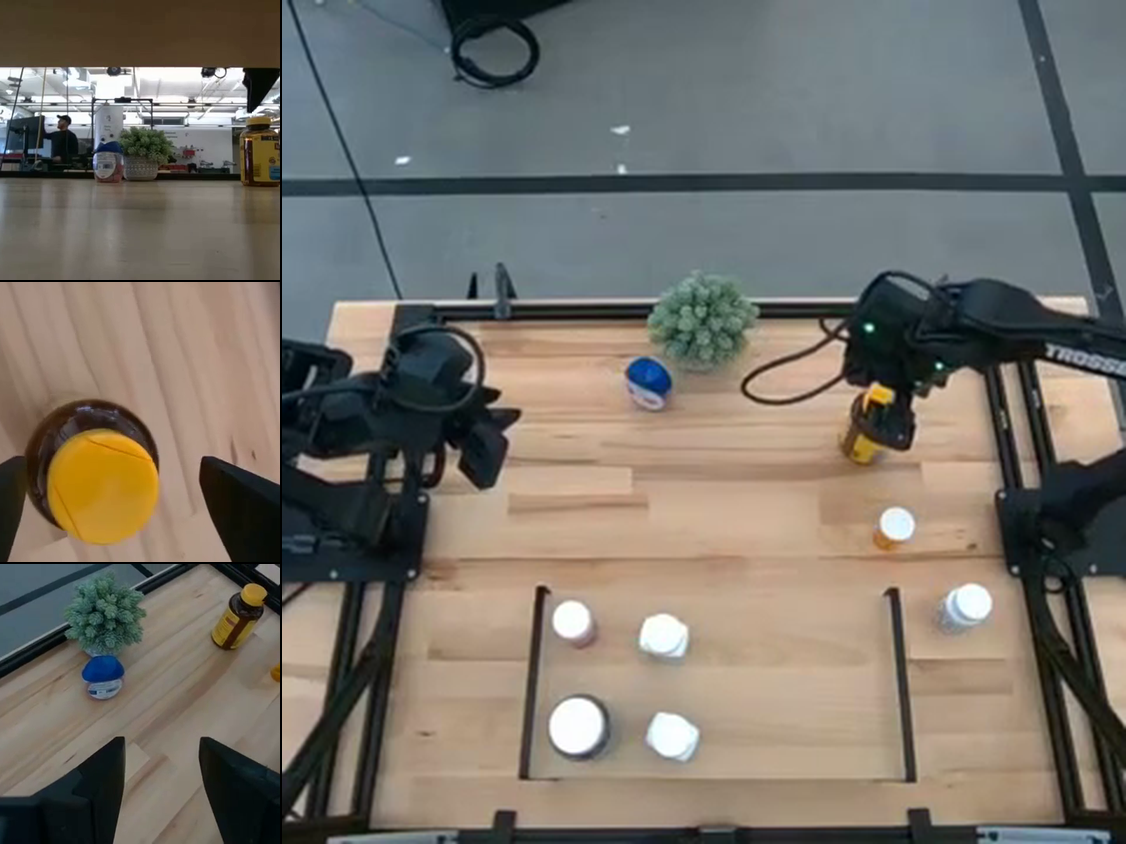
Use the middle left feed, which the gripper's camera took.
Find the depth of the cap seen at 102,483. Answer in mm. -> The cap seen at 102,483 sits about 124 millimeters away.
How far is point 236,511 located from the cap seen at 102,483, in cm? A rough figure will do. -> They're about 5 centimeters apart.
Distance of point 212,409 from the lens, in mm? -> About 290 millimeters.
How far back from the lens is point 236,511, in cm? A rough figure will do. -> That's 9 centimeters.
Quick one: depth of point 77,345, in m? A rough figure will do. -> 0.25 meters or so.
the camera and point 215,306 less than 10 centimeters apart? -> No.
